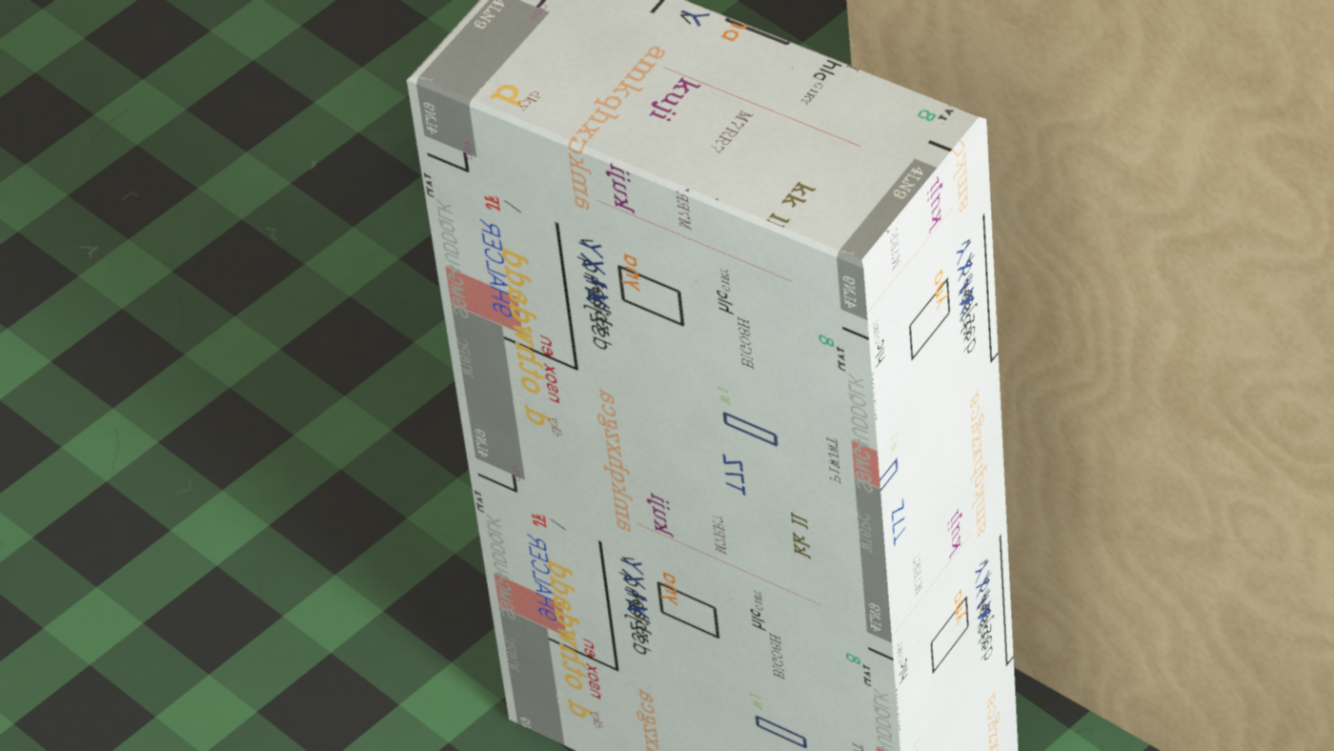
So how far away from us is the surface at (816, 43) in this picture? (in centimetres) Return JSON. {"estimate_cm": 110.8}
So how far away from us is the surface at (1122, 97) in this picture? (in centimetres) Return JSON. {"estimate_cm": 86.2}
So how far away from us is the surface at (421, 246) in this picture? (in centimetres) Return JSON. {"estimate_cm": 107.8}
So how far away from us is the surface at (435, 350) in this picture? (in centimetres) Return JSON. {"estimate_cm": 105.9}
So how far away from us is the surface at (1138, 210) in this picture? (in centimetres) Return JSON. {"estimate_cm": 87.8}
So how far away from us is the surface at (178, 403) in this picture? (in centimetres) Return JSON. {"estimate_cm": 105.5}
Tell me the distance between the surface at (816, 43) and the surface at (313, 612). (in centimetres) Return JSON. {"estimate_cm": 17.3}
Tell me the distance from the viewpoint to the surface at (313, 612). (in centimetres) Return JSON. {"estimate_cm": 101.7}
